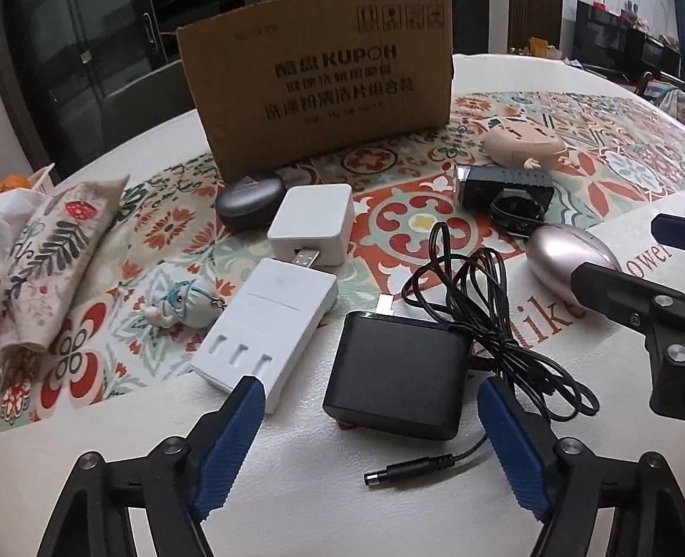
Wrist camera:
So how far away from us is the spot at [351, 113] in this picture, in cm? 25.7 centimeters
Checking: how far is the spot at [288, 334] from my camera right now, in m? 0.144 meters
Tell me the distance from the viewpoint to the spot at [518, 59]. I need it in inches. 23.0 inches
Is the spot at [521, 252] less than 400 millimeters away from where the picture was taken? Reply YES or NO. YES
